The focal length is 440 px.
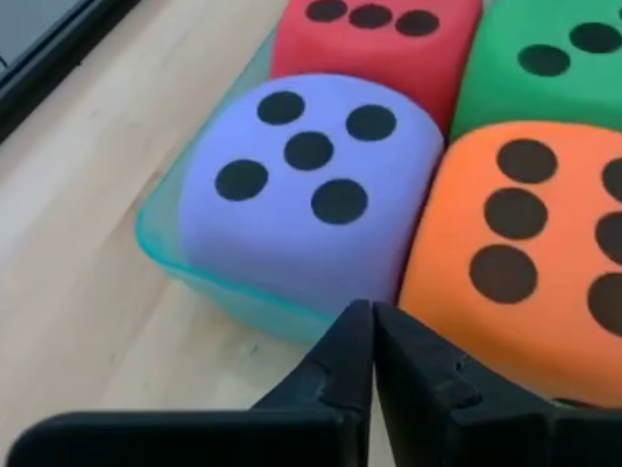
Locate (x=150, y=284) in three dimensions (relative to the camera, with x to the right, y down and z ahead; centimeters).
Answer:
(-7.9, 2.6, 22.2)

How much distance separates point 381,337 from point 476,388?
0.029 meters

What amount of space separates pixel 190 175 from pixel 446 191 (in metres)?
0.084

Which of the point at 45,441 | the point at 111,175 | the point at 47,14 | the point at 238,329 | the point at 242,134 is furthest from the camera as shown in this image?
the point at 47,14

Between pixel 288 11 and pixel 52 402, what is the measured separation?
19.9 cm

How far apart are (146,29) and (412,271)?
12.14 inches

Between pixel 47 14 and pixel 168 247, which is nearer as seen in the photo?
pixel 168 247

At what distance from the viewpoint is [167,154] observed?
0.267 metres

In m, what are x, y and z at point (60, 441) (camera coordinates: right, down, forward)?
(-0.020, 0.017, 0.036)

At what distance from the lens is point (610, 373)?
0.329ft

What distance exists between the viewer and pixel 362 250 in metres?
0.129

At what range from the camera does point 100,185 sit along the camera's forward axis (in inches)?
10.29

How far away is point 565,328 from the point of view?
10.5cm

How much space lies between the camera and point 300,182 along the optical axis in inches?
5.55

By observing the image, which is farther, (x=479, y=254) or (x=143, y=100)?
(x=143, y=100)

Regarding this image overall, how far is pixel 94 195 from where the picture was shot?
0.257 m

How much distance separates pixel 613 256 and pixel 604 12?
0.101m

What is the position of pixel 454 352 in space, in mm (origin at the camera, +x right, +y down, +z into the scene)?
(25, 21, 75)

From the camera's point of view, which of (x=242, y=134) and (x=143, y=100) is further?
(x=143, y=100)

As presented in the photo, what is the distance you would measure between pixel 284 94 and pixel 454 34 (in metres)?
0.071

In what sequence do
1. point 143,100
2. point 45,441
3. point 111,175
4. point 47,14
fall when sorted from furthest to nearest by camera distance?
point 47,14, point 143,100, point 111,175, point 45,441

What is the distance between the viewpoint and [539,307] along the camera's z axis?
0.355ft

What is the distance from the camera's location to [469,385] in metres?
0.063
